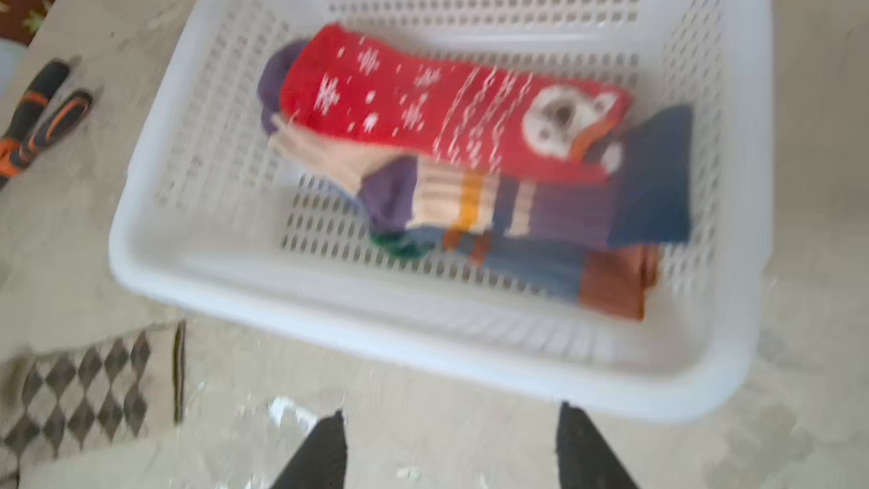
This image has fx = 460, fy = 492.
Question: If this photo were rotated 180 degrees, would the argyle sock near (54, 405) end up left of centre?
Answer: no

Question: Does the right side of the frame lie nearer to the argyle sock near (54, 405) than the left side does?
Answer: no

